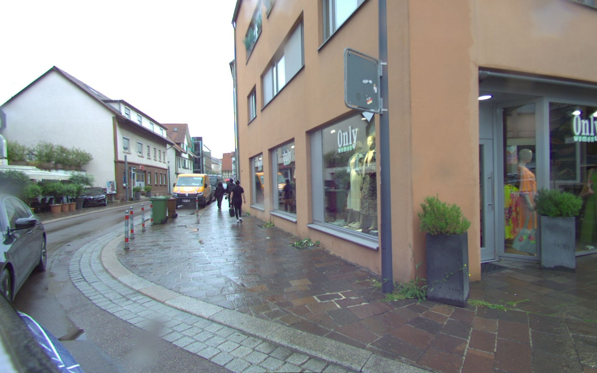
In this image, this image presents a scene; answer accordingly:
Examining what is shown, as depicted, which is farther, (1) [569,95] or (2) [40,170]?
(2) [40,170]

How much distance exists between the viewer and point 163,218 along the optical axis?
12572 mm

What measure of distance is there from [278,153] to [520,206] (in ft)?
22.6

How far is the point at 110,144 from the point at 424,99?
28.5m

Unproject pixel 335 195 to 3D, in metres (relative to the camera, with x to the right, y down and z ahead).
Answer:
(1.06, 0.27, 7.95)

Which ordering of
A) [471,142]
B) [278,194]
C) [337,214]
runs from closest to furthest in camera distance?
[471,142]
[337,214]
[278,194]

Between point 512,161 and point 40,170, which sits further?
point 40,170

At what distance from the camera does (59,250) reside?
312 inches

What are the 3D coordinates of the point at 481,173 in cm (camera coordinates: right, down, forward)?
(257, -16, 425)

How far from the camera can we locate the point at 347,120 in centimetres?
590

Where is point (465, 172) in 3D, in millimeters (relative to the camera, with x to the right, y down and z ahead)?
(2317, -163, 4182)

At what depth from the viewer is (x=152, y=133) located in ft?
119

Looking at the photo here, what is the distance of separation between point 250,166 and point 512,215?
11162 millimetres

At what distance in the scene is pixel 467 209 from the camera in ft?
12.4

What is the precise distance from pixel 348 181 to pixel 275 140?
3.60 meters

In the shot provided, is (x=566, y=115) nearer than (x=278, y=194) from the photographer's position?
No

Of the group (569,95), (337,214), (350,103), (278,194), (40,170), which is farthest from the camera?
(40,170)

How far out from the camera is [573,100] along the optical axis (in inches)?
200

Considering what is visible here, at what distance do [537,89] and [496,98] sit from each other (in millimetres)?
543

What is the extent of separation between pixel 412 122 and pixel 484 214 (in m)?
1.63

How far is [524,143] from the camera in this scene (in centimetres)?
511

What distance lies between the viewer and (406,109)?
403 cm

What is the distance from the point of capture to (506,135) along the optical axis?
206 inches
